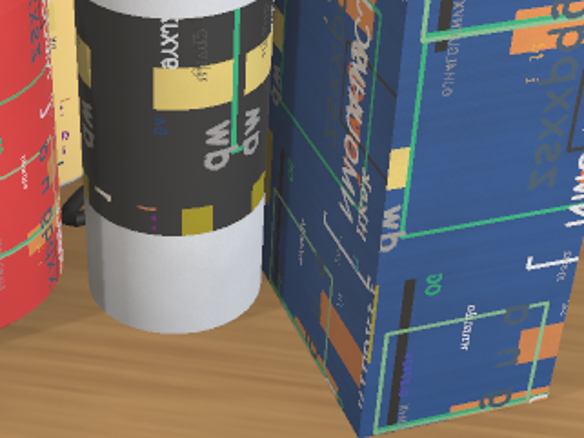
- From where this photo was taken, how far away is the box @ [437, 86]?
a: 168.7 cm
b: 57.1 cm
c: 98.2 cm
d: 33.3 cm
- d
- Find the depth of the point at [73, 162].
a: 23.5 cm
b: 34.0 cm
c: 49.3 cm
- c
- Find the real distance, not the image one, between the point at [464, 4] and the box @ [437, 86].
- 2.2 cm
